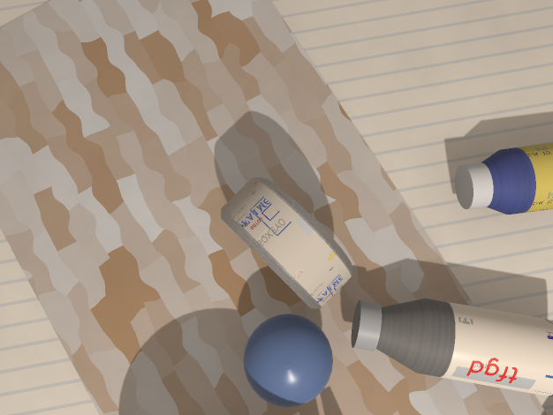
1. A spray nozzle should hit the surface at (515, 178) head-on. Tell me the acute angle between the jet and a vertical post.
around 28 degrees
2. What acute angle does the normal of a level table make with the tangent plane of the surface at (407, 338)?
around 68 degrees
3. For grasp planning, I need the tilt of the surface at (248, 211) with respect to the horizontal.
around 35 degrees
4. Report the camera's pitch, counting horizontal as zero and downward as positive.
around 80 degrees
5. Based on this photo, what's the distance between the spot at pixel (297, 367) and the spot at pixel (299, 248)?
around 7 cm
